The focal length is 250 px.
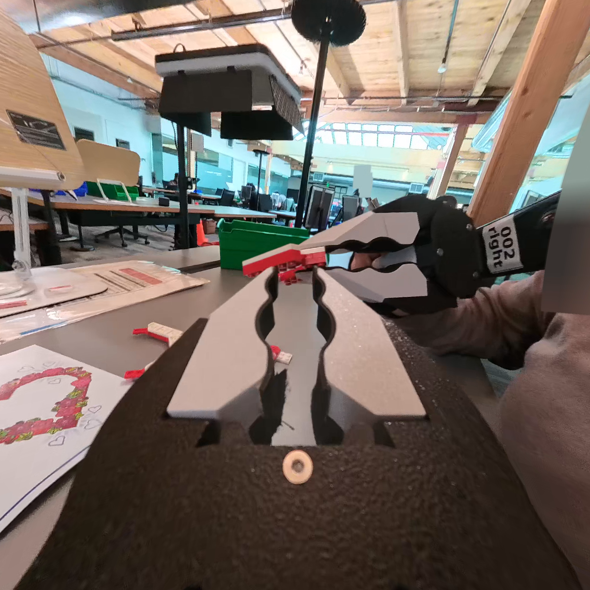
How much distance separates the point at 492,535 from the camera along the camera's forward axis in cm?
4.1

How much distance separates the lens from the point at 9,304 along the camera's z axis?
1.047 ft

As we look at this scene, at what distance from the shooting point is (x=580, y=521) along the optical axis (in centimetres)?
13.8

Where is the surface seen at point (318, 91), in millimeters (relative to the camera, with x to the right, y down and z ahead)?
(137, -1188, 1442)

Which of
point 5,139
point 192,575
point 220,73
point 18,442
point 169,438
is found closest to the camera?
point 192,575

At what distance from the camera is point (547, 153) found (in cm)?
402.6

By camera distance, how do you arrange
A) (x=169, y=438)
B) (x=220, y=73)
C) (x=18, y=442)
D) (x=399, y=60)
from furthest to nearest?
(x=399, y=60) → (x=220, y=73) → (x=18, y=442) → (x=169, y=438)

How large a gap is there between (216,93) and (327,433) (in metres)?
0.619

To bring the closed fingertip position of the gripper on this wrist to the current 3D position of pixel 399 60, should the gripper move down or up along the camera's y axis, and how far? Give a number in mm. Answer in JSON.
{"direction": "up", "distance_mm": 3494}

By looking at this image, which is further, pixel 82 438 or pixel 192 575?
pixel 82 438

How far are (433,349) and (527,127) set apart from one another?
165.0cm

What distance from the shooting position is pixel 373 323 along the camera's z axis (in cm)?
9.3

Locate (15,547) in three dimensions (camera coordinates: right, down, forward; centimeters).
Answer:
(-14.4, 13.0, 12.7)

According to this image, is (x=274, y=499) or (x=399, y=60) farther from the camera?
(x=399, y=60)

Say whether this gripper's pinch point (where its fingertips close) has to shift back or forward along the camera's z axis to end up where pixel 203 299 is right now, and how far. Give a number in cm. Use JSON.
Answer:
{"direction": "forward", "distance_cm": 28.6}

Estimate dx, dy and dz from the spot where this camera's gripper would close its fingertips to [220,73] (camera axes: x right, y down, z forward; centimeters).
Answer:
(-14.5, -41.8, 33.2)

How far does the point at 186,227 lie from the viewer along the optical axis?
0.744 m

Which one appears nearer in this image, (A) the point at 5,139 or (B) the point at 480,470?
(B) the point at 480,470

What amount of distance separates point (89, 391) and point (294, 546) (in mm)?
261

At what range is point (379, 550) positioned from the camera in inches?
1.57

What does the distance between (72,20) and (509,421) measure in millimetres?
4726

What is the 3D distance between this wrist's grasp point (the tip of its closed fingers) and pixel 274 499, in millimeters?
119

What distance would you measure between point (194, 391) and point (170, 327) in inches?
12.17

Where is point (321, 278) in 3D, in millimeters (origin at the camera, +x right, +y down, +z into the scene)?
(13, -8, 120)

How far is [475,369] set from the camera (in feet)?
1.141

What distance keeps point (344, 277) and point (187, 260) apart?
22.98 inches

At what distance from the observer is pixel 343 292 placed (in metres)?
0.110
